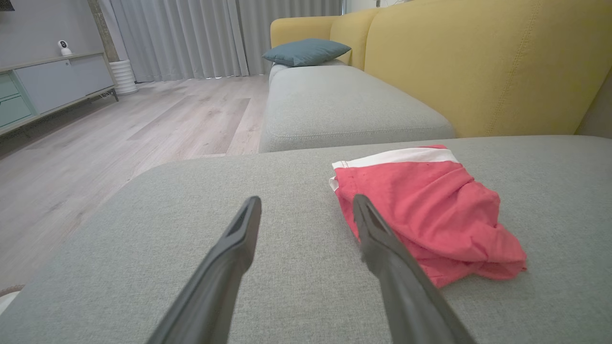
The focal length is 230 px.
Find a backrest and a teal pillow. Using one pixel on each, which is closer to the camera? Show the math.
Backrest: pixel (502, 61), depth ≈ 53.9 cm
Teal pillow: pixel (309, 51), depth ≈ 155.8 cm
Comparison: 53.9 < 155.8
Closer to the camera: backrest
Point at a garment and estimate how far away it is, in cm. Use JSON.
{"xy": [438, 208], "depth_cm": 22.2}
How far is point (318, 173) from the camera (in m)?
0.37
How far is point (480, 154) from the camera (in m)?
0.39
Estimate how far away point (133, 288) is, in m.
0.22
